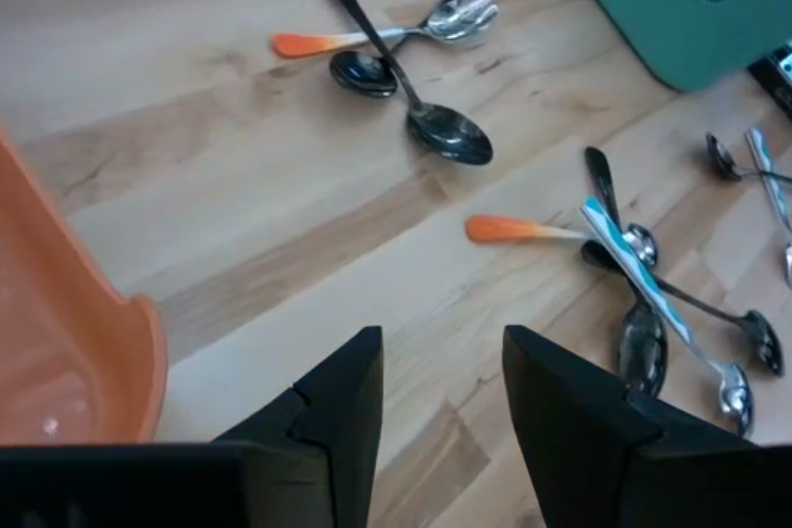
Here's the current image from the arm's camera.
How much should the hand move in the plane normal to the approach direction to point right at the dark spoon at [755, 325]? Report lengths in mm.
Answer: The gripper should go 256 mm to the right and 111 mm down.
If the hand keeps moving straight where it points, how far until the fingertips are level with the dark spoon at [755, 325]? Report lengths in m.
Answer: Around 0.226 m to go.
